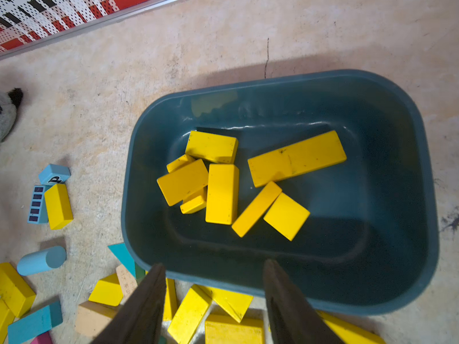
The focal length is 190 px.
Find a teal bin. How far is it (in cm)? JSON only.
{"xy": [426, 178], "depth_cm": 12.5}
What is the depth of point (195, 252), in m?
0.209
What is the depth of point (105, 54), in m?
0.346
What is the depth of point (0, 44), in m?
0.481
